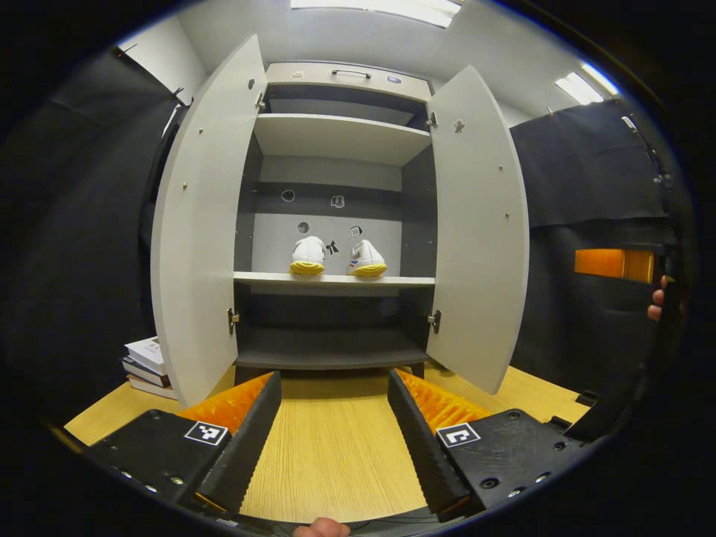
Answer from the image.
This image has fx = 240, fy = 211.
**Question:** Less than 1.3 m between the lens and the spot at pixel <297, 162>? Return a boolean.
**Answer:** true

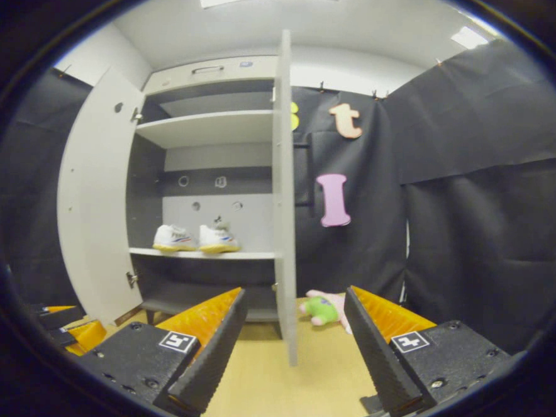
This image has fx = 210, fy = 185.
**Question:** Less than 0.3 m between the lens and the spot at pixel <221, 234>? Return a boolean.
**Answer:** false

